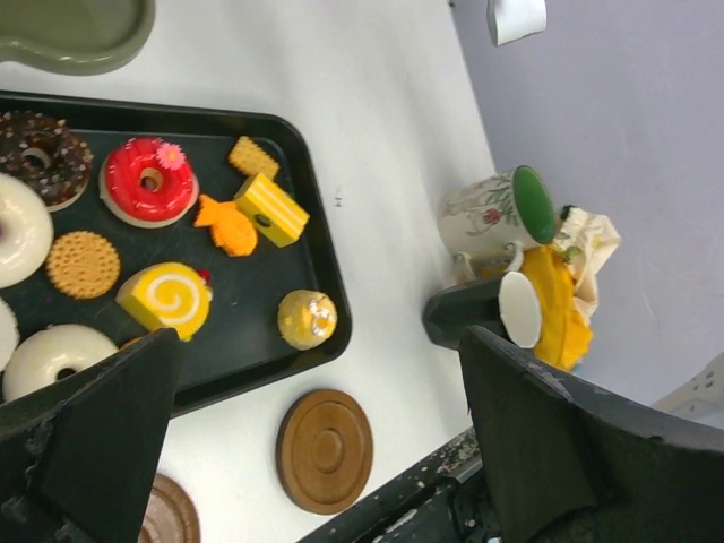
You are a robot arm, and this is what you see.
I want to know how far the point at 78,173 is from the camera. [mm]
Approximately 319 mm.
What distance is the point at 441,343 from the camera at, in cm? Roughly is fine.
Approximately 58 cm.
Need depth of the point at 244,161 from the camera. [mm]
It's 446 mm away.
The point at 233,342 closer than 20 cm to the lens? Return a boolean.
false
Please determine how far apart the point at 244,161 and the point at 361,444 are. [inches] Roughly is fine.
roughly 11 in
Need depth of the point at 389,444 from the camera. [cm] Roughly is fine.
Looks like 51 cm.
